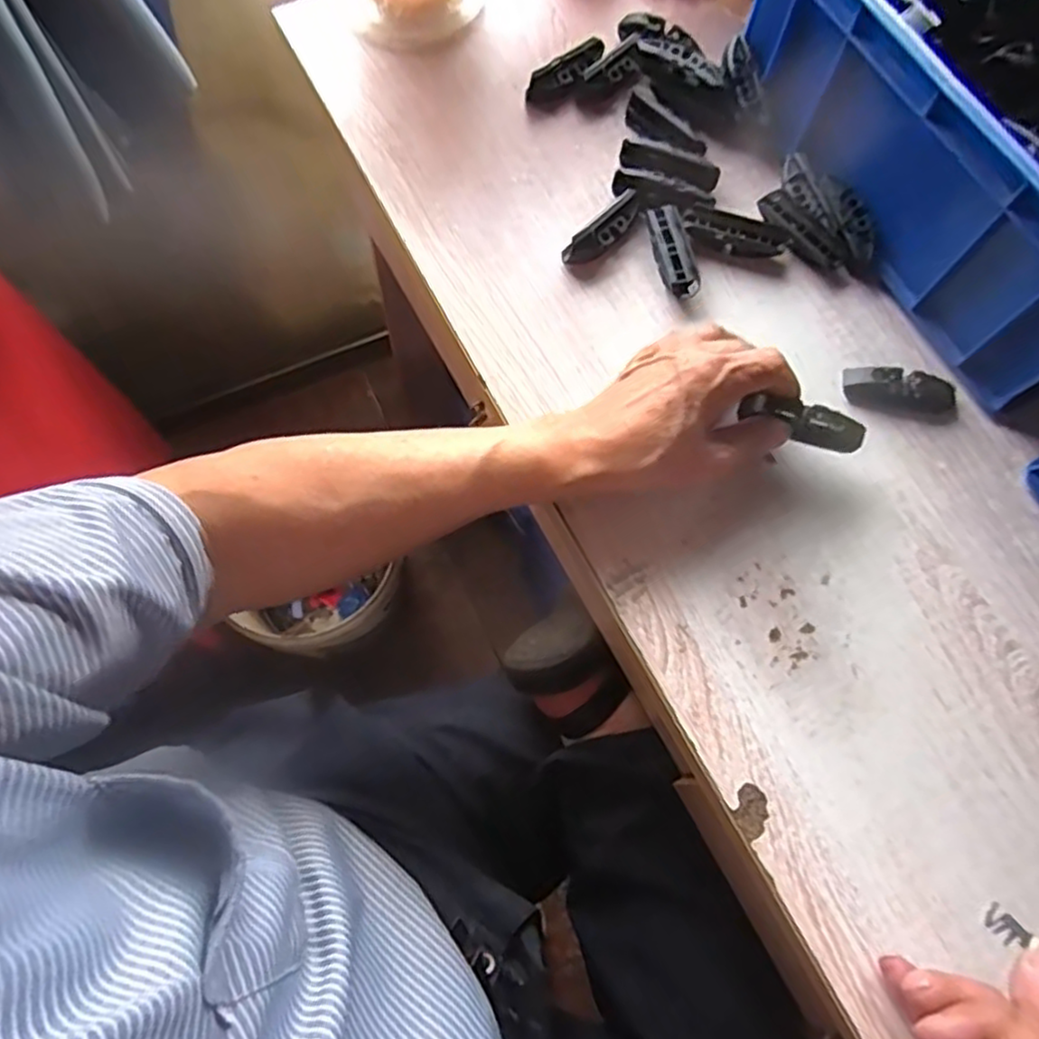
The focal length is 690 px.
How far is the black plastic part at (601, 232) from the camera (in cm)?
47.3
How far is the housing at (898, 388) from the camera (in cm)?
45.1
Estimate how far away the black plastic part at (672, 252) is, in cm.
47.4
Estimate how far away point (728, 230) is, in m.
0.47
